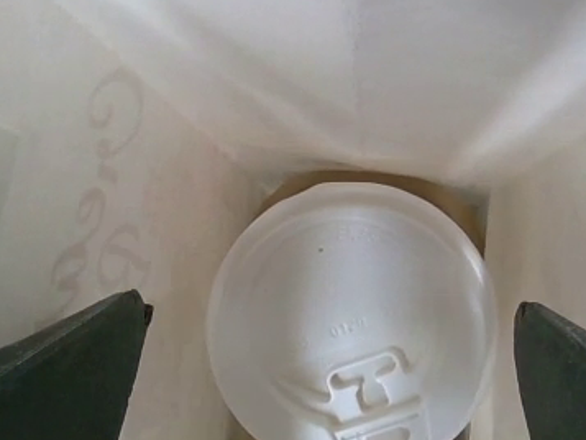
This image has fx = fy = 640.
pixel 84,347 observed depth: 12.2 cm
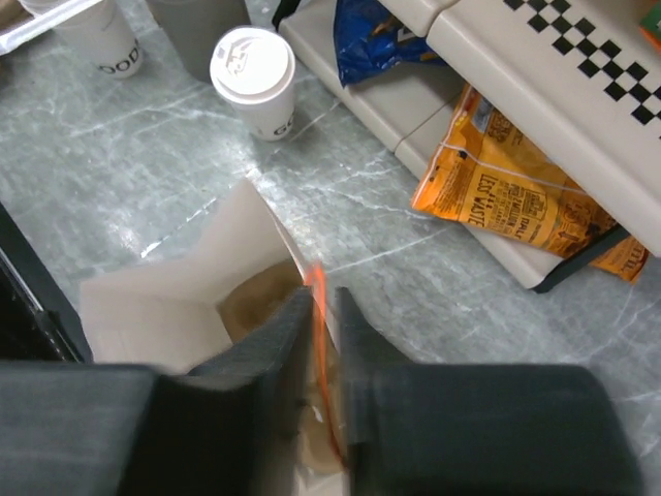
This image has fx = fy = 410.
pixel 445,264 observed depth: 48.6 cm
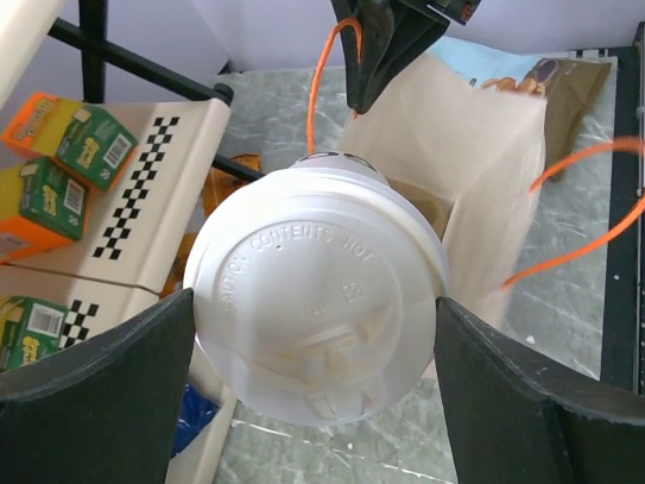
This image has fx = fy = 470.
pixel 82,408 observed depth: 8.0 cm
